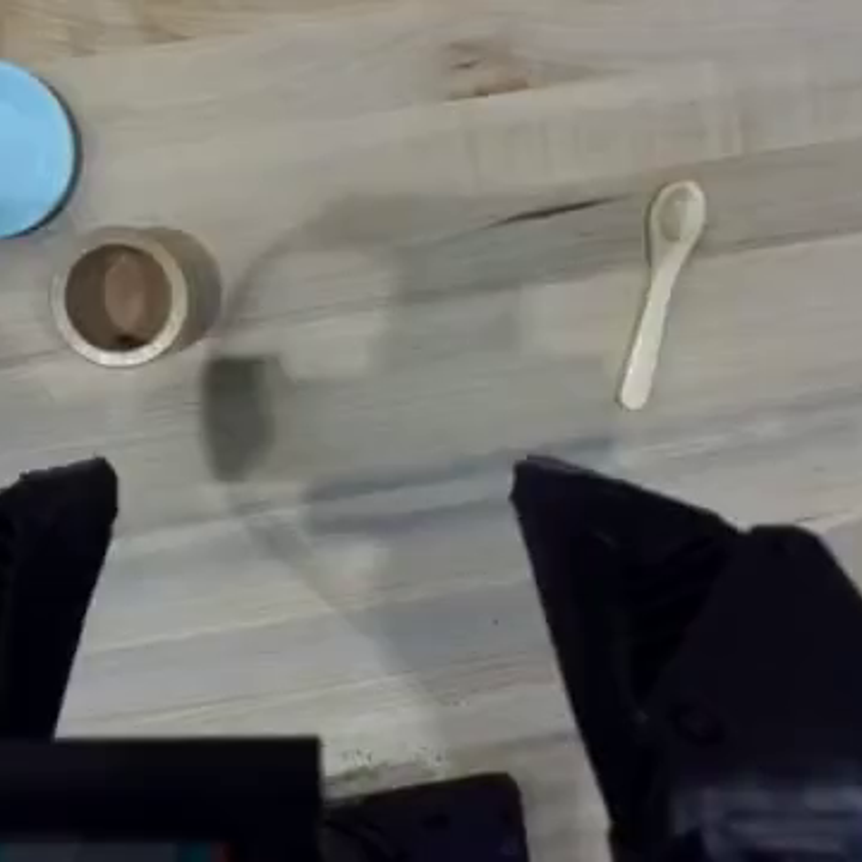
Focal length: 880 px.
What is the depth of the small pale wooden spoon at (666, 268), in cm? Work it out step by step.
True span ≈ 10.7 cm
Edges: (644, 403), (682, 181)
Span in pixels = √((682 - 644)² + (403 - 181)²) = 225 px
Depth = focal length · true span / span in pixels = 880 · 10.7 / 225 = 41.8 cm
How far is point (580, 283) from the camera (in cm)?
42.4
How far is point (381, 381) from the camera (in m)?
0.43
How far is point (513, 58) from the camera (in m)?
0.41
